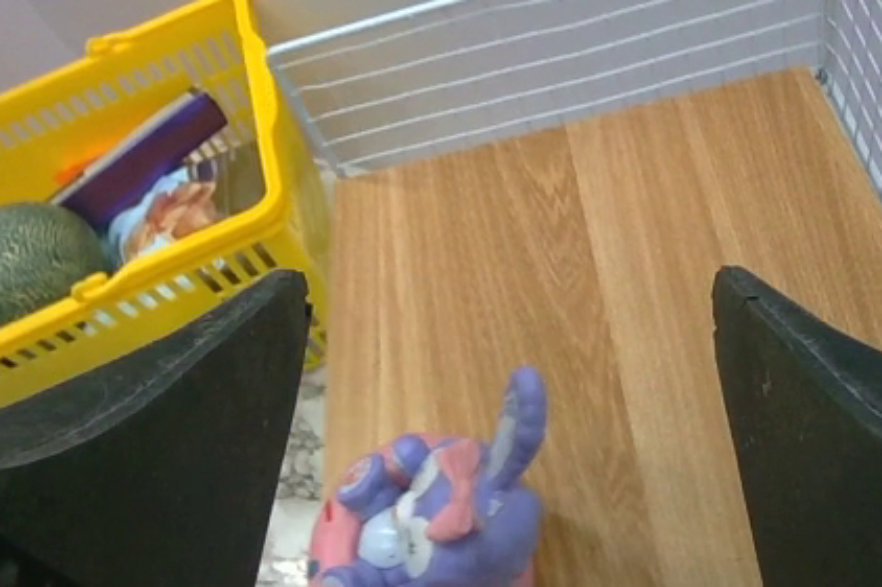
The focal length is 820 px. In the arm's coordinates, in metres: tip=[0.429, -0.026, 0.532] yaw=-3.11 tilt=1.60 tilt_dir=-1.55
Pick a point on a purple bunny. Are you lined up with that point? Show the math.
Purple bunny: pixel (450, 525)
Going straight down, the gripper lands at: (607, 498)
Offset right in the image: about -0.028 m
Offset up in the image: about -0.022 m
Image right, in the arm's axes = (cos(yaw), sin(yaw)) = (cos(-3.11), sin(-3.11)) = (-1.000, -0.032)
Image up, in the arm's axes = (-sin(yaw), cos(yaw)) = (0.032, -1.000)
Move = offset right * image right + offset up * image up = -0.028 * (-1.000, -0.032) + (-0.022) * (0.032, -1.000) = (0.027, 0.023) m
Goal = tip + move = (0.429, -0.026) + (0.027, 0.023) = (0.456, -0.003) m
Distance to move = sqrt(0.027^2 + 0.023^2) = 0.035 m
Lined up (within 0.02 m)? 0.035 >= 0.02, so no
